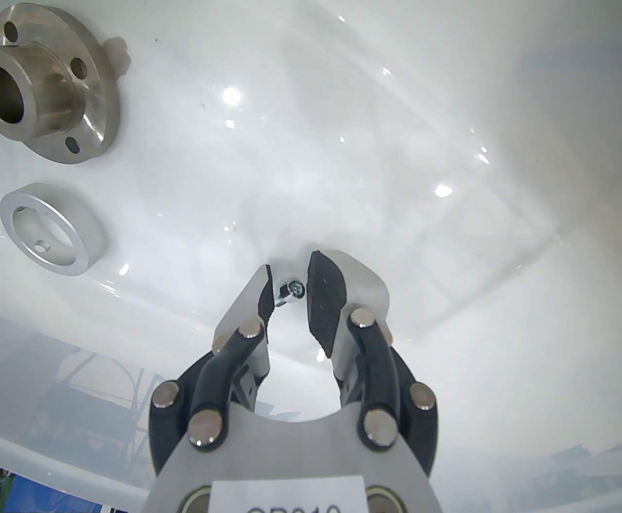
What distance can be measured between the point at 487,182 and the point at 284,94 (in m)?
0.091

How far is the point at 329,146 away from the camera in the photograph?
0.308ft

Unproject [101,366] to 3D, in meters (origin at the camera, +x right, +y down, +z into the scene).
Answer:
(-0.206, 0.112, 0.230)

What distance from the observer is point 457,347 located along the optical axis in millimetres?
167

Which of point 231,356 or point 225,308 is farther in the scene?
point 225,308

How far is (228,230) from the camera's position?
0.123 meters

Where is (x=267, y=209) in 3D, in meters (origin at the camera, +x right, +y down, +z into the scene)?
(-0.019, -0.022, 0.114)

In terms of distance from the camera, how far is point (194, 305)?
16.4 centimetres

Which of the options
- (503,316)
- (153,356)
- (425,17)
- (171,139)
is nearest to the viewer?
(425,17)

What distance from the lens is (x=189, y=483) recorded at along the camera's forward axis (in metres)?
0.048

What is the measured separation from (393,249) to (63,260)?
19.4cm

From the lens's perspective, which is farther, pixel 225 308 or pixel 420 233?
pixel 225 308

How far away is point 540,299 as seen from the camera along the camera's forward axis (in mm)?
132

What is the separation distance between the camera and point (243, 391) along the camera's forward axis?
0.075 m

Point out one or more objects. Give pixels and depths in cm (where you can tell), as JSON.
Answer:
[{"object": "flanged metal hub", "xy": [48, 96]}, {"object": "flat aluminium ring", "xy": [50, 228]}, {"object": "small bolt", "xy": [289, 293], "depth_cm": 13.9}, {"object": "clear plastic bin", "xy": [438, 96]}]

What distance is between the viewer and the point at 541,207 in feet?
0.327

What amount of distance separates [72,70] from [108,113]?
1.9 centimetres

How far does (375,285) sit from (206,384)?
0.230 ft
